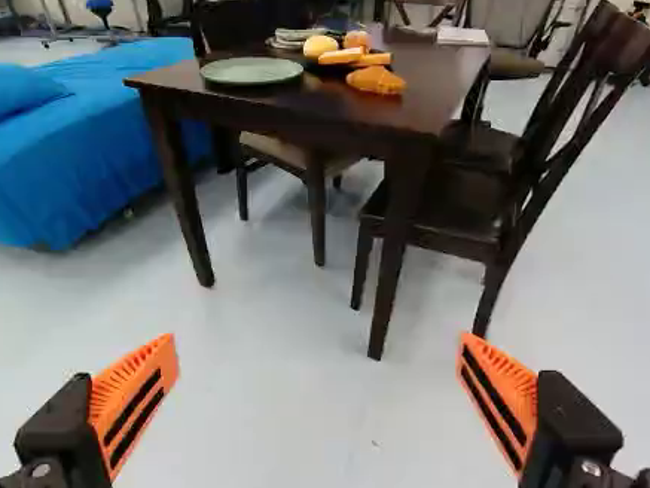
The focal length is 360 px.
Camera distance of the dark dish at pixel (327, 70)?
Around 37.5 in.
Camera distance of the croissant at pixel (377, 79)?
Around 31.0 in.
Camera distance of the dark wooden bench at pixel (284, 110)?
Around 28.5 in.
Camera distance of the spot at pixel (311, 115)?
Around 27.5 in.
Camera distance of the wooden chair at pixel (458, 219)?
Around 39.0 in.
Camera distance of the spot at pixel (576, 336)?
Around 46.0 in.
